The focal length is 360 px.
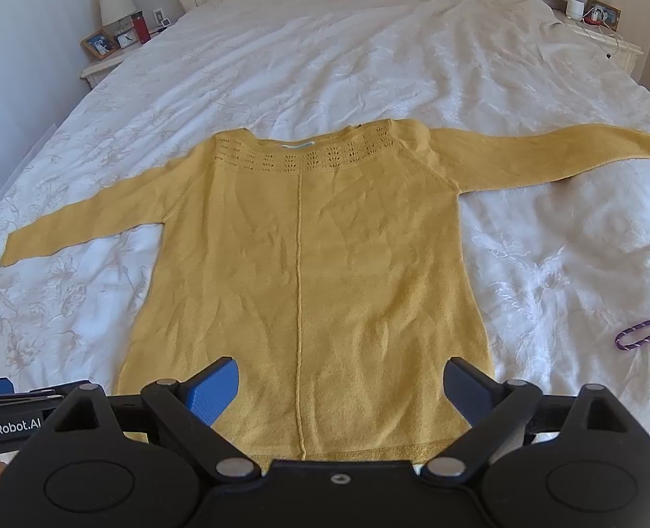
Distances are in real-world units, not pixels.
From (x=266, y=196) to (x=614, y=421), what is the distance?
457 millimetres

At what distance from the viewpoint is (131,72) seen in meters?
0.828

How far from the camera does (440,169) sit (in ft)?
1.522

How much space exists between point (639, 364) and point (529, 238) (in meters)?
0.203

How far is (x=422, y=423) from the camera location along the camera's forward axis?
0.285 meters

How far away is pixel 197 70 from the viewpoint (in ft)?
2.533

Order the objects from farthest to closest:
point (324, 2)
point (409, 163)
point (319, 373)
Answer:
1. point (324, 2)
2. point (409, 163)
3. point (319, 373)

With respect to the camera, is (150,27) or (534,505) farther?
(150,27)

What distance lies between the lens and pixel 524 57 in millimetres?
681

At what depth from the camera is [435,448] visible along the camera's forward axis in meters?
0.271

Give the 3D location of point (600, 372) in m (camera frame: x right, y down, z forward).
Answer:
(0.277, 0.106, 0.268)

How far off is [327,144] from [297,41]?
1.678ft

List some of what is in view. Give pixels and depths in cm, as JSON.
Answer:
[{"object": "white embroidered bedspread", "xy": [362, 52], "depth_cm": 73.1}]

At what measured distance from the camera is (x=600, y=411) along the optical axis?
0.066 m

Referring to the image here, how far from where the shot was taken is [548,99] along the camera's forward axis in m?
0.548

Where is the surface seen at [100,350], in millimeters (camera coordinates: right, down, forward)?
(-275, 101, 364)

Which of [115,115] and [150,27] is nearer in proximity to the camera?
[115,115]

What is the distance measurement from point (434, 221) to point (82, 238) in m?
0.525
